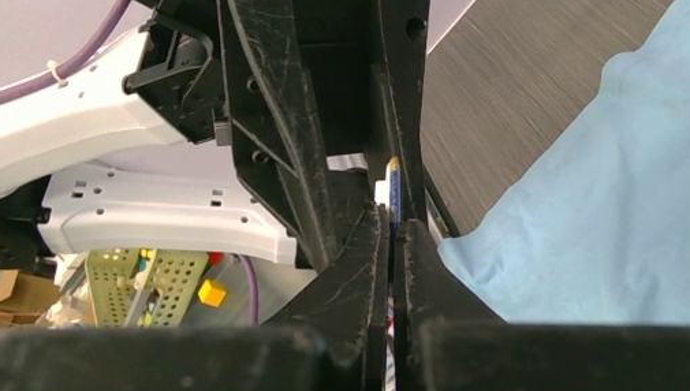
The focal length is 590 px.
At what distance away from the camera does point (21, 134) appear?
1.271ft

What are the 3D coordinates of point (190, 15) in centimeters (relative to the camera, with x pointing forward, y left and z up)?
(30.4, 7.8, 9.2)

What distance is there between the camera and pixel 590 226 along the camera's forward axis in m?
0.449

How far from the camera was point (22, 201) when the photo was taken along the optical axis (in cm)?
46.0

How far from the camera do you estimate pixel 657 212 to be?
410mm

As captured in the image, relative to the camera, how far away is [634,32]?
484 mm

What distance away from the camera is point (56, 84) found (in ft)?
1.263

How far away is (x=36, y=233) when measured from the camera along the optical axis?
0.473m

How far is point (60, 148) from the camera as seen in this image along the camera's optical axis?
39.6 cm

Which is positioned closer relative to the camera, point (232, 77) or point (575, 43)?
point (232, 77)

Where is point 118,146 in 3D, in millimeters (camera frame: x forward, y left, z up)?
(389, 142, 31)

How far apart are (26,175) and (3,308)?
3.541 meters

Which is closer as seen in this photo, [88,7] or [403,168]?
[403,168]

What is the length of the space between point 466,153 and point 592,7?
0.610 ft

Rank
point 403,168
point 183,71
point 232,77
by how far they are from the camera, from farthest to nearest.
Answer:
point 183,71 → point 232,77 → point 403,168

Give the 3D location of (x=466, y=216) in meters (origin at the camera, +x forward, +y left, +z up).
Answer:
(0.563, -0.118, -0.020)

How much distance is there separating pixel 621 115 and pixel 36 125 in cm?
42.4

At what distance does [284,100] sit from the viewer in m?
0.187

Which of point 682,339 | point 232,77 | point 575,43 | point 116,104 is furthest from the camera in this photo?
point 575,43

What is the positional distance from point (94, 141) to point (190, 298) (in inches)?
21.24

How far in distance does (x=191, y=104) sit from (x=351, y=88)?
14.2 centimetres

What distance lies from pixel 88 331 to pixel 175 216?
459 millimetres

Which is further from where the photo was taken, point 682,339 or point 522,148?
point 522,148
